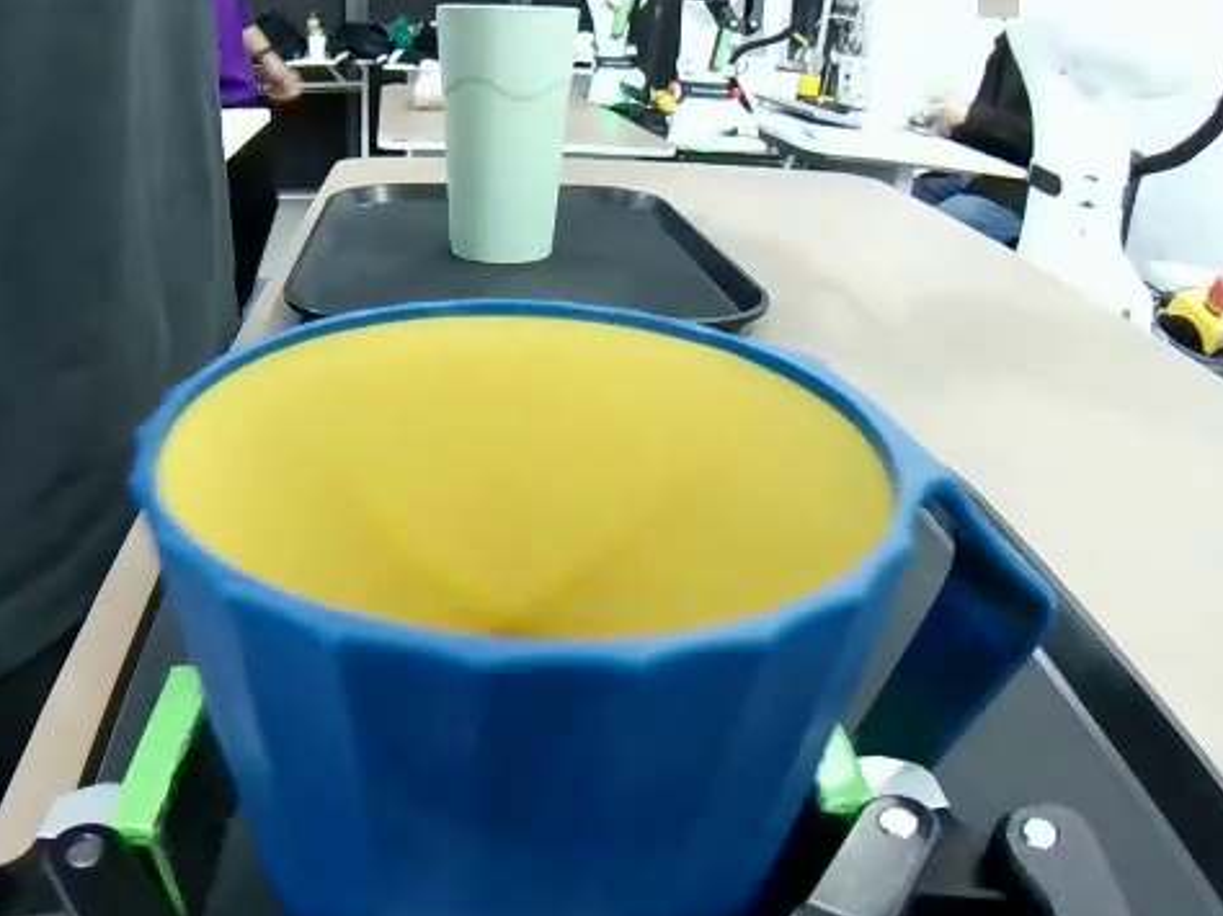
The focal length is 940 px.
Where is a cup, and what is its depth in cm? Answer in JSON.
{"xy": [504, 55], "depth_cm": 51.5}
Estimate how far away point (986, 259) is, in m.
0.683
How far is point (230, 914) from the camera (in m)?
0.159
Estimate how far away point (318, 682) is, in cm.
6.8
